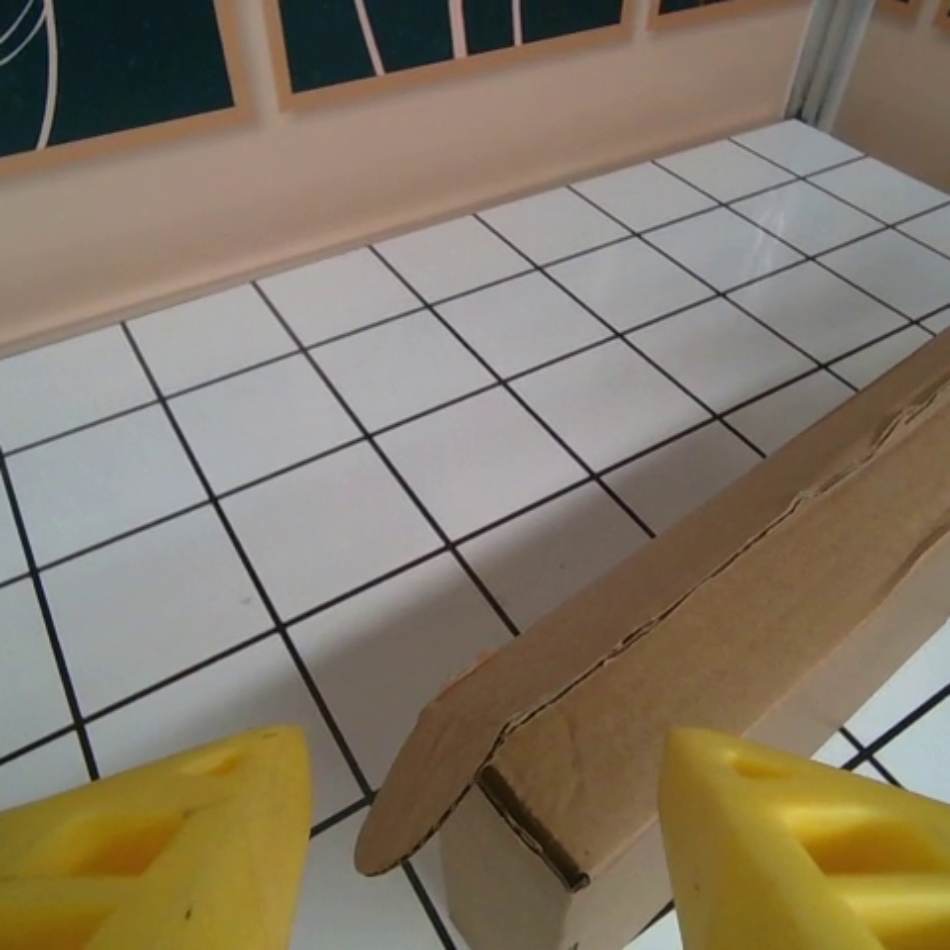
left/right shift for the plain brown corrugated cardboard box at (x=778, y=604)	Right: 3.3in.
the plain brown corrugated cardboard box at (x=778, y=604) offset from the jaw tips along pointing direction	4.4in.
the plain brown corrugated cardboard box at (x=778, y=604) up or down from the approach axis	Down.
